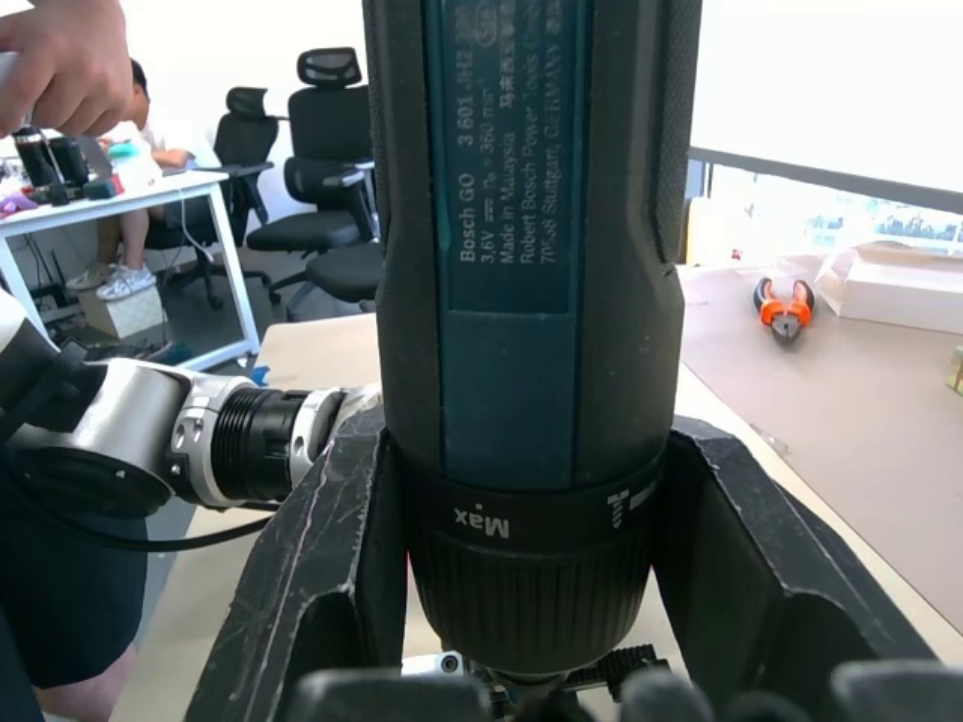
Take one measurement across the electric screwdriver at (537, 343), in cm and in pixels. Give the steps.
Physical size ~ 3.5 cm
Opposite edges: (379, 343), (679, 343)
Size in the image = 679 - 379 = 300 px
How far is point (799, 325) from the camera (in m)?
0.53
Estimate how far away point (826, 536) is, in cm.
6.1
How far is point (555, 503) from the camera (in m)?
0.07
